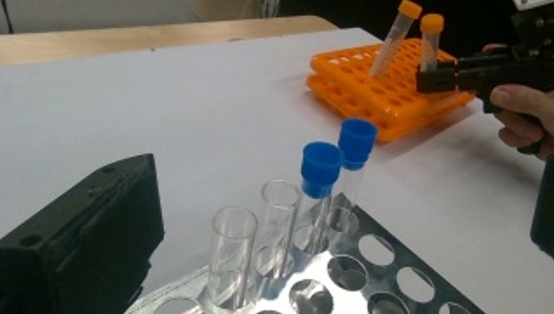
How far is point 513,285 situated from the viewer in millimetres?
280

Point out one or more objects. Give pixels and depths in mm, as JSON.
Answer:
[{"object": "metal rack", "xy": [347, 299], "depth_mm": 157}]

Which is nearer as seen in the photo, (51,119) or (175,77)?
(51,119)

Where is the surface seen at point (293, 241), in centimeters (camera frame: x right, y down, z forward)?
(0.8, 3.9, 17.5)

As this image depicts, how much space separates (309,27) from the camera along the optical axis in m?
0.681

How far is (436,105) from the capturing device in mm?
414

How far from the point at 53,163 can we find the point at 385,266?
0.789 feet

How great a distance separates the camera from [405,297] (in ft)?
0.534

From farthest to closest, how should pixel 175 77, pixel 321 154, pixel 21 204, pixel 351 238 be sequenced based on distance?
pixel 175 77, pixel 21 204, pixel 351 238, pixel 321 154

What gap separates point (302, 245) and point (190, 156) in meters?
0.171

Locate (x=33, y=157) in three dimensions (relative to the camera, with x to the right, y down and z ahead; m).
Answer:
(-0.172, 0.001, 0.281)

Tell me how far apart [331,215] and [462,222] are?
0.636 feet

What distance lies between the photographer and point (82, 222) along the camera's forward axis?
65 millimetres

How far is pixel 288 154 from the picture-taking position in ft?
1.145

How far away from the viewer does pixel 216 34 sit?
565 millimetres

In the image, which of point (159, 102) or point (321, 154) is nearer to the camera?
point (321, 154)

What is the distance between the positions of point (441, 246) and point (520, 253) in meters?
0.077

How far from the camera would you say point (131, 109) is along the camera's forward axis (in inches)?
13.83
